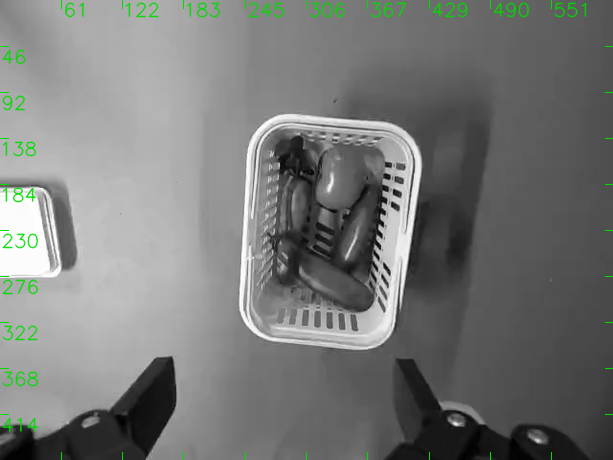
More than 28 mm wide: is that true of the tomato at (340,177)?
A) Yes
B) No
A)
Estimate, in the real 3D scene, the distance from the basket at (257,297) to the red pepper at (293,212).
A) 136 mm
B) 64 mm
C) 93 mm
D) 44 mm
A)
